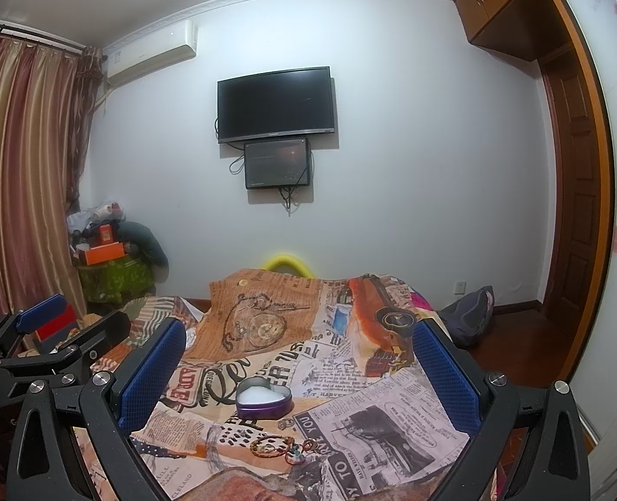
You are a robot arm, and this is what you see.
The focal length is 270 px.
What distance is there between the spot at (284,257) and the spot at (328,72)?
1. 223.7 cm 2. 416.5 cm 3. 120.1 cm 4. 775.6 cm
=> 3. 120.1 cm
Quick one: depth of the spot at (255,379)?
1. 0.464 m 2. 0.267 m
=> 1. 0.464 m
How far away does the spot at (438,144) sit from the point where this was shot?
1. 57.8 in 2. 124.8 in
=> 1. 57.8 in
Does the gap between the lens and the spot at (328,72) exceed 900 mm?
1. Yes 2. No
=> 1. Yes
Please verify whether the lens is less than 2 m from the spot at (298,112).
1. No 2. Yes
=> 2. Yes
